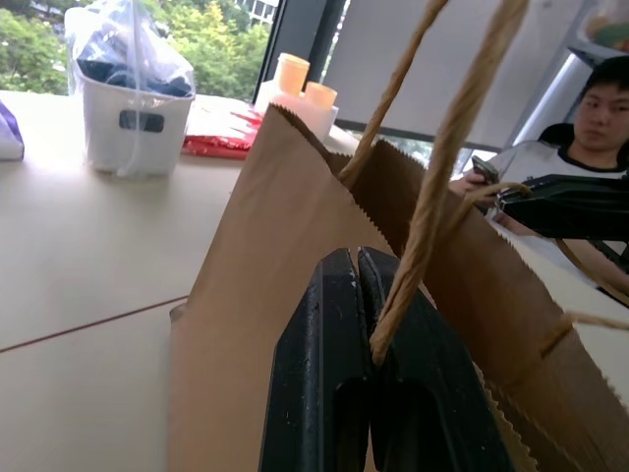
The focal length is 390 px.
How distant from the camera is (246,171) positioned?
0.194 meters

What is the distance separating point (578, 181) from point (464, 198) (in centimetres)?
5.6

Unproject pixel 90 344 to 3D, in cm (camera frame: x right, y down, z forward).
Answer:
(-13.3, 6.3, 22.8)

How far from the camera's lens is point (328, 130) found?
2.489 ft

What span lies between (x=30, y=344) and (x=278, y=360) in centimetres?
22.4

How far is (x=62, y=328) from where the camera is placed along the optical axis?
0.231m

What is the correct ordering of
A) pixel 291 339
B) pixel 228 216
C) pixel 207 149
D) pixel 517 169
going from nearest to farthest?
pixel 291 339, pixel 228 216, pixel 207 149, pixel 517 169

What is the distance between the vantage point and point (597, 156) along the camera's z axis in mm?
944

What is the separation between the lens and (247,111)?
67.1cm

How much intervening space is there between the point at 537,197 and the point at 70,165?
0.415 m

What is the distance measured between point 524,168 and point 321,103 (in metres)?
0.597

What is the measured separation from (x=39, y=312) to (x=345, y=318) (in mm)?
247

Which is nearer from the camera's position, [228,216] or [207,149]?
[228,216]

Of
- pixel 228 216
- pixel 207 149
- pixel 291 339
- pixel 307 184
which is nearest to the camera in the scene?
pixel 291 339

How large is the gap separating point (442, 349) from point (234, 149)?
1.655 feet

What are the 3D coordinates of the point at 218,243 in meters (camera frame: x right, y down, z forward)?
(-0.053, 0.003, 0.213)

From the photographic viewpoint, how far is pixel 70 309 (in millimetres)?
245

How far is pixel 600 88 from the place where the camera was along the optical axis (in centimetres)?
89.3

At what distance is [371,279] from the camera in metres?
0.073

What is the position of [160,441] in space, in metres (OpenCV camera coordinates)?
(-0.078, 0.103, 0.196)

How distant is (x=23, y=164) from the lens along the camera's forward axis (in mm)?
369
